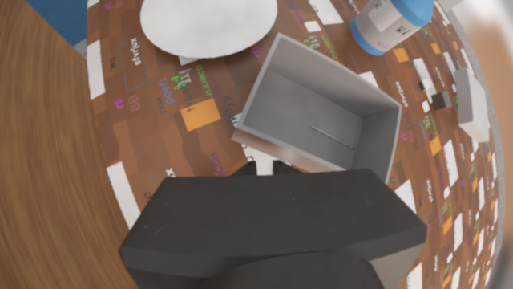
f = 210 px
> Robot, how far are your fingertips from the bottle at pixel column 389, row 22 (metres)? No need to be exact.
Approximately 0.23 metres.
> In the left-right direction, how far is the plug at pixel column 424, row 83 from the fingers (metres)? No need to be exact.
Right 0.28 metres.
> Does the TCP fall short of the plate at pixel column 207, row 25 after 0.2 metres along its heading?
Nope.
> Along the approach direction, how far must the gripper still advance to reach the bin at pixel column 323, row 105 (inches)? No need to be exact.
Approximately 3 inches.
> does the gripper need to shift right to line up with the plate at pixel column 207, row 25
Nope.
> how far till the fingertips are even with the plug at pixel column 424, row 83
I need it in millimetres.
Approximately 127 millimetres.
